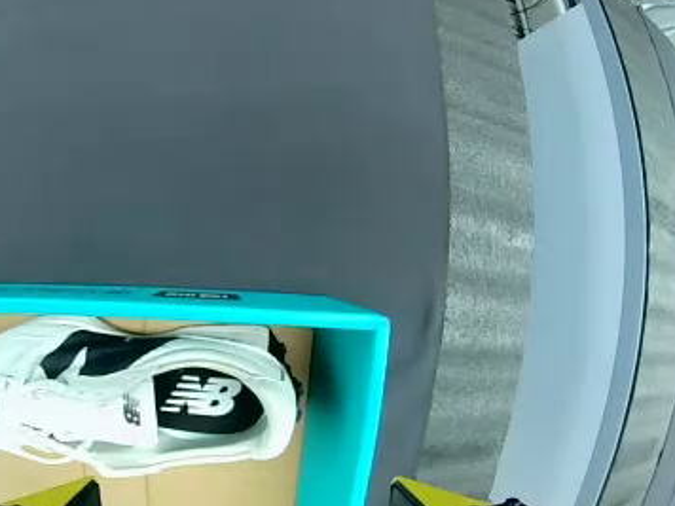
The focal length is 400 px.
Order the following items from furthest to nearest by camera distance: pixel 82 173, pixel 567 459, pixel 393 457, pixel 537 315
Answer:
pixel 567 459, pixel 537 315, pixel 393 457, pixel 82 173

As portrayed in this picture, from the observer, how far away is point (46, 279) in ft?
0.920

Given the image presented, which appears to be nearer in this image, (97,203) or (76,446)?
(76,446)

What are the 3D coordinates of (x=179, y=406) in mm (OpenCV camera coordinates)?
(-108, 105, 247)

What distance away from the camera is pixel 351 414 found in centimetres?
23.5

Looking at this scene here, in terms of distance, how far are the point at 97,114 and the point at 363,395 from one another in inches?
12.53

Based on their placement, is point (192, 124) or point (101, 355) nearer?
point (101, 355)

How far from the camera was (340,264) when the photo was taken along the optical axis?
13.98 inches

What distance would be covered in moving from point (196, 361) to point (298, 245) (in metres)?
0.148

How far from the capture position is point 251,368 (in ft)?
0.763

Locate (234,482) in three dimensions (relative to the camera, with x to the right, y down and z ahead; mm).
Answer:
(-89, 209, 314)

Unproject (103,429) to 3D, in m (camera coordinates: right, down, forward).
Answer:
(-0.150, 0.112, 0.208)

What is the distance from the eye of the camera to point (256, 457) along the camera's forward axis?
8.78 inches

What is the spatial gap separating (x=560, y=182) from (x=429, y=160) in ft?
0.696

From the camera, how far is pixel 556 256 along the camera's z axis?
50.6 centimetres

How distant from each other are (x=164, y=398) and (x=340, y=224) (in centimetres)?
20.7

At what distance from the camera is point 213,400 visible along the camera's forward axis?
0.857 ft

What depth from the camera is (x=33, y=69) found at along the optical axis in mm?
281

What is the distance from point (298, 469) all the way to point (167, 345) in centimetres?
19.3

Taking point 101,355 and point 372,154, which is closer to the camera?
point 101,355

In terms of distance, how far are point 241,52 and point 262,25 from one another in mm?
40

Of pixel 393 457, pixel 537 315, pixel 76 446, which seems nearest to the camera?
pixel 76 446

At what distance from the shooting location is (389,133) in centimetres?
37.6
